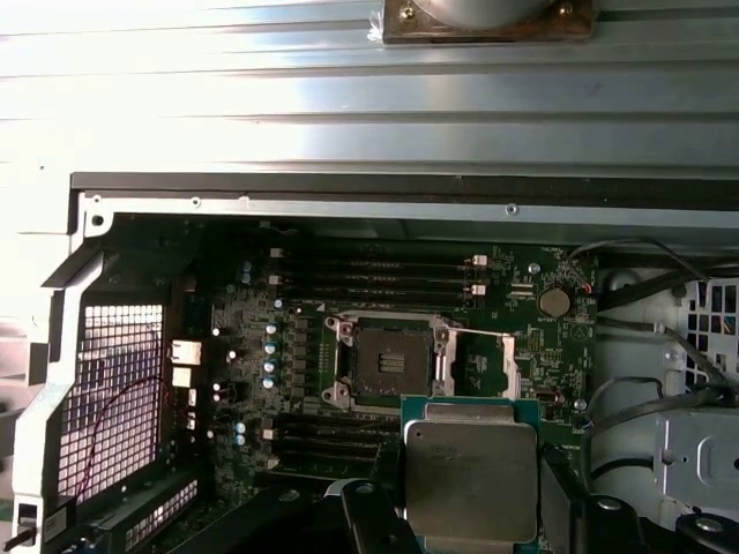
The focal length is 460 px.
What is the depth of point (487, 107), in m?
0.344
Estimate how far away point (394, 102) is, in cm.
35.6
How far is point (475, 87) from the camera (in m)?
0.346
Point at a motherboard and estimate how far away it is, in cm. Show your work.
Pixel: (331, 331)
Opposite edges: (209, 377), (594, 346)
Size in the image = sqrt((594 - 209)^2 + (377 - 346)^2) = 386 px
Actual size ≈ 28.7 cm
Distance = focal length * actual size / size in the image = 460 * 28.7 / 386 = 34.2 cm
